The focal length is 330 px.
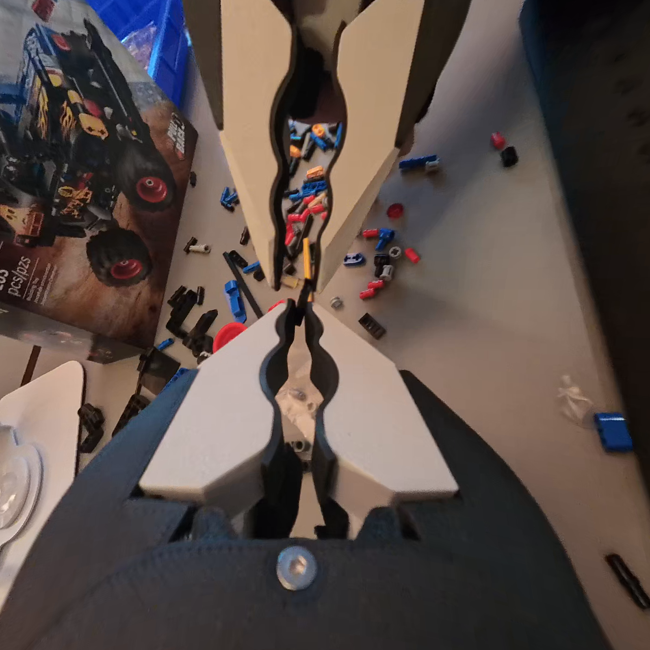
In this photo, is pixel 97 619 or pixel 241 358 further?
pixel 241 358

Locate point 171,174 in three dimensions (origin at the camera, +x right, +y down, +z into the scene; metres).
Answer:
(-0.155, -0.149, 0.323)

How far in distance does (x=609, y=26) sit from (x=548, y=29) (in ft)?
0.10

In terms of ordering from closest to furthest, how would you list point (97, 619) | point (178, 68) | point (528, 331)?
point (97, 619), point (528, 331), point (178, 68)

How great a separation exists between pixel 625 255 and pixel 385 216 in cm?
12.5

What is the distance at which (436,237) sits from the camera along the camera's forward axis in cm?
21.0

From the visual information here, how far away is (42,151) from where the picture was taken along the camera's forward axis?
0.22 m

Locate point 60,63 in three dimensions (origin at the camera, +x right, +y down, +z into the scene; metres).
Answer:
(-0.196, -0.192, 0.236)

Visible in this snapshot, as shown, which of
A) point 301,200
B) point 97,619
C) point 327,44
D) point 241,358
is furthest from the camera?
point 301,200

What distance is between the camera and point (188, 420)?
2.95 inches

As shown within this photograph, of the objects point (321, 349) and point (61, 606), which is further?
point (321, 349)

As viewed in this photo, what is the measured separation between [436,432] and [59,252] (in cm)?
26.5

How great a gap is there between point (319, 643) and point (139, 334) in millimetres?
279

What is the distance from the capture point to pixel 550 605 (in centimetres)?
4.9

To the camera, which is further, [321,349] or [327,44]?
[327,44]

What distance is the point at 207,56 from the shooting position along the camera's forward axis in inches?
4.57

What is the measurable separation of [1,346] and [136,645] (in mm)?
542

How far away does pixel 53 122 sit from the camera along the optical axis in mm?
225

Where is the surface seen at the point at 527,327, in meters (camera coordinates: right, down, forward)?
(0.100, 0.002, 0.173)

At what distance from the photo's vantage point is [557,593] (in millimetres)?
51

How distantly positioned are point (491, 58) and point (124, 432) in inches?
12.20

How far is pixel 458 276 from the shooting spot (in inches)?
7.72

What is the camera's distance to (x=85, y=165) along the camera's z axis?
9.56 inches
